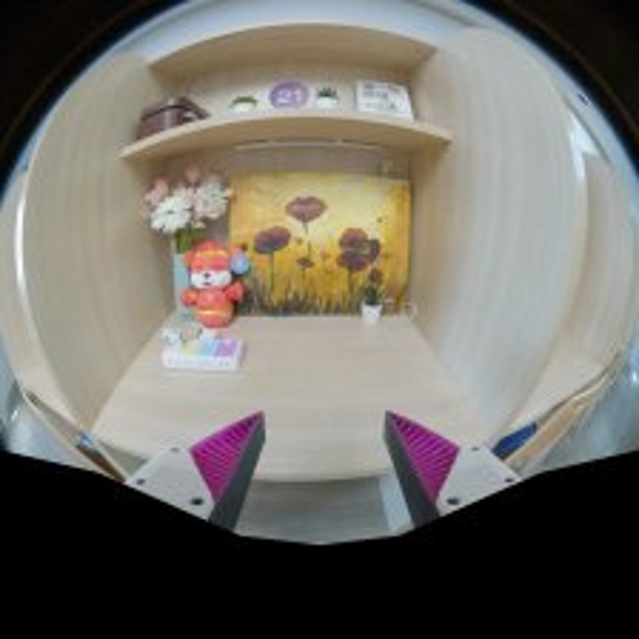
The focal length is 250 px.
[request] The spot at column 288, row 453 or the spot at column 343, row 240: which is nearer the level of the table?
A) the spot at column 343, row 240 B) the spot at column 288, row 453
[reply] B)
